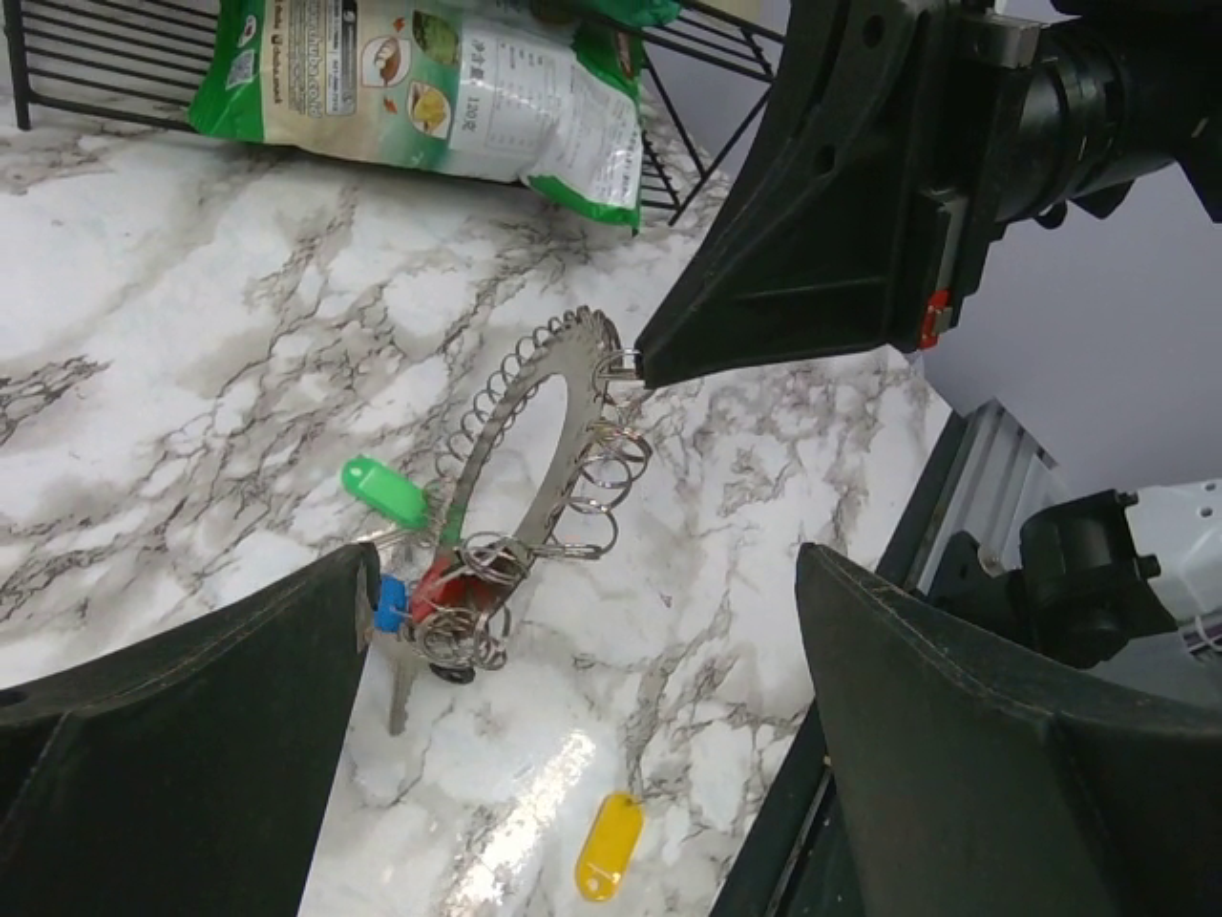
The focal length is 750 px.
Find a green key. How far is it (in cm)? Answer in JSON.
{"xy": [371, 482], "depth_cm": 36.1}
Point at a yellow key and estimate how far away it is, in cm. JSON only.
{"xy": [617, 826], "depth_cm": 34.8}
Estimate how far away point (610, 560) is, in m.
0.423
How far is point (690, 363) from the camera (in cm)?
23.5
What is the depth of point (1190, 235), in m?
0.585
